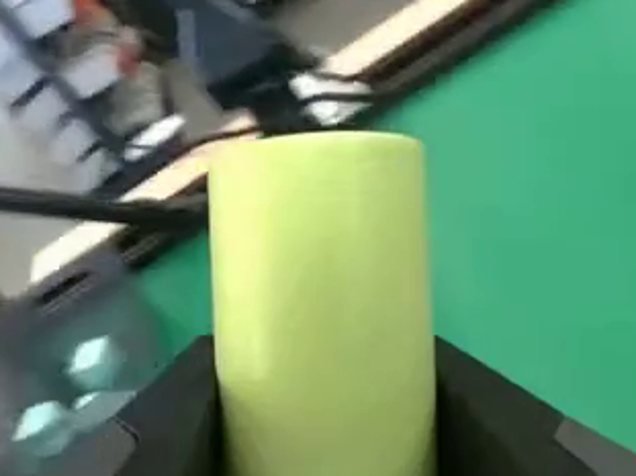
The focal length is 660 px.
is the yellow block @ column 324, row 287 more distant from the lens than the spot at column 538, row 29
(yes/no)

No.

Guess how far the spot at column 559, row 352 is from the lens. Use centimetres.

37.7 cm.

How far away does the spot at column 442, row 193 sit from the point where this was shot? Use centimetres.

52.0 cm.

